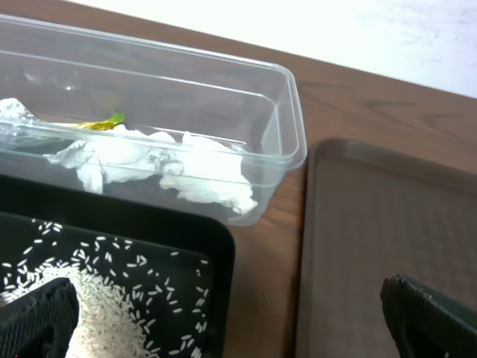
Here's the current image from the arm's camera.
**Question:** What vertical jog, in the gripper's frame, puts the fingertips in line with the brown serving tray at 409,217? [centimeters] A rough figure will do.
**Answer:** down: 12 cm

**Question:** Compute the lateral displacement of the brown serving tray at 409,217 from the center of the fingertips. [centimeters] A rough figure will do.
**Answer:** right: 20 cm

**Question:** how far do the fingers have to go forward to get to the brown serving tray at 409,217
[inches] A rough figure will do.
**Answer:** roughly 9 in

